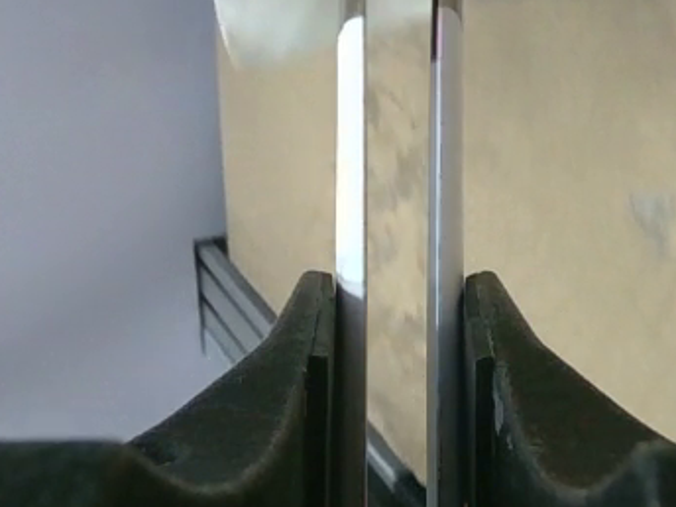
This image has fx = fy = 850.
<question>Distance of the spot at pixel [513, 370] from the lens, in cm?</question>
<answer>Approximately 9.8 centimetres</answer>
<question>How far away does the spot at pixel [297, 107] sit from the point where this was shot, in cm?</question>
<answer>Approximately 41.5 centimetres</answer>
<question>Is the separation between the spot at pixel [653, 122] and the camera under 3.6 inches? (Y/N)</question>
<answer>N</answer>
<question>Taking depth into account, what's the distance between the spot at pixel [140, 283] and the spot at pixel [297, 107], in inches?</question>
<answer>Approximately 9.3 inches</answer>
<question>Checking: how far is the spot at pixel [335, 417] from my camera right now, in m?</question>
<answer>Approximately 0.120 metres</answer>
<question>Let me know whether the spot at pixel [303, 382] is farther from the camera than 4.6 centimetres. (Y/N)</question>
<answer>Y</answer>
